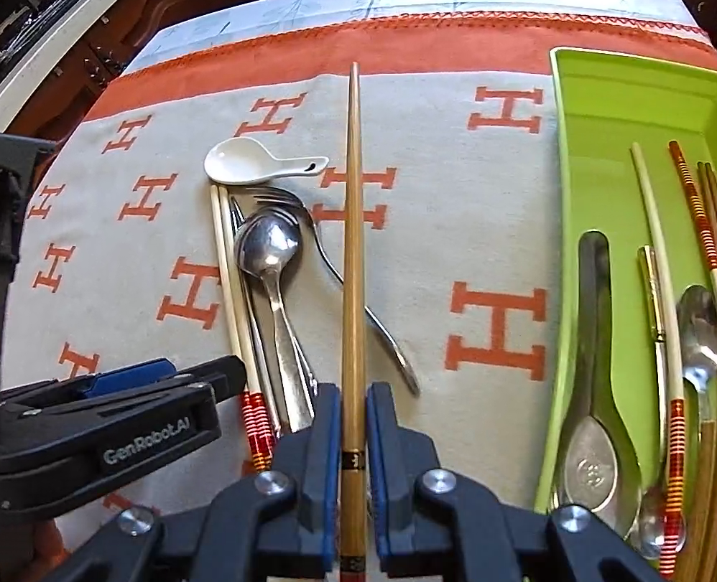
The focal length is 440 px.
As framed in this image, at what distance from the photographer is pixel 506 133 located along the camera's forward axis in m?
0.244

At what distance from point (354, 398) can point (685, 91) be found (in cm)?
25.7

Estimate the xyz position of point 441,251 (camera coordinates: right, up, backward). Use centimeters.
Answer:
(4.2, 2.0, -22.1)

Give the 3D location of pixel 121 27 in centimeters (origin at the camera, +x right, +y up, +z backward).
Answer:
(-39.6, 43.9, -55.8)

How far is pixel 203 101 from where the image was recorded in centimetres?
35.3

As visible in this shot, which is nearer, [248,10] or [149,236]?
[149,236]

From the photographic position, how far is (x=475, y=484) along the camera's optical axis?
0.259ft

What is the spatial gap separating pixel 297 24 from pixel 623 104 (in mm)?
324

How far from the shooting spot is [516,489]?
160 mm

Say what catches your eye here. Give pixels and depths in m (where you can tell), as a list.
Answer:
- brown chopstick (352,218)
- green tray (631,89): 0.204 m

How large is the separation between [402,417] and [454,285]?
68 mm

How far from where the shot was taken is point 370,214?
24.3 cm

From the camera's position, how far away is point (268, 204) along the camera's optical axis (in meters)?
0.268

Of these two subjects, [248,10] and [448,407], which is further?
[248,10]

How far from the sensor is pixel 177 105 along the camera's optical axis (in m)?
0.364

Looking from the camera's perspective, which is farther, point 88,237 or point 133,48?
point 133,48

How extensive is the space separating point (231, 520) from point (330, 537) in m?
0.018

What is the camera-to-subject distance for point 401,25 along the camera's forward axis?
325 millimetres
